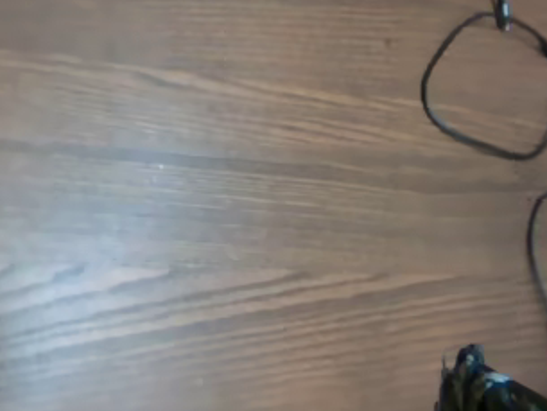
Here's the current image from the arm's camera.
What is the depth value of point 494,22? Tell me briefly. Somewhere near 0.655 meters.
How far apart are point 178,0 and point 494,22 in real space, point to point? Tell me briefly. About 0.352 meters apart.
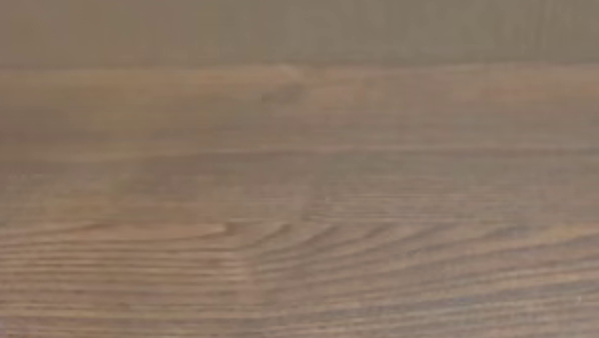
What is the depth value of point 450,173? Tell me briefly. Somewhere near 0.446 meters.
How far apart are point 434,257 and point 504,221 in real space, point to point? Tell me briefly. About 0.057 meters apart.
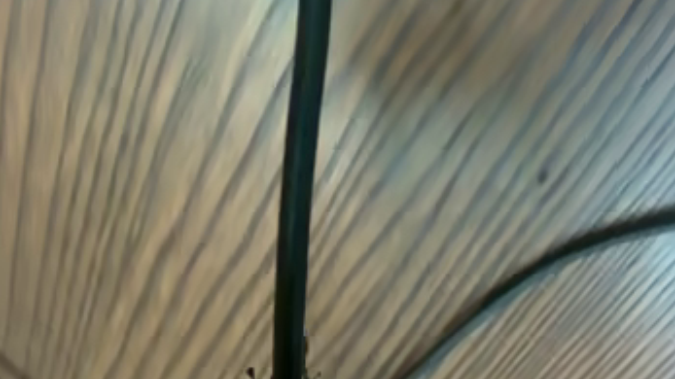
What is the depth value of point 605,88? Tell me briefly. Somewhere near 0.146 meters.
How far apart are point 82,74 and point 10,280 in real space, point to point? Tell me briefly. About 0.086 meters apart.
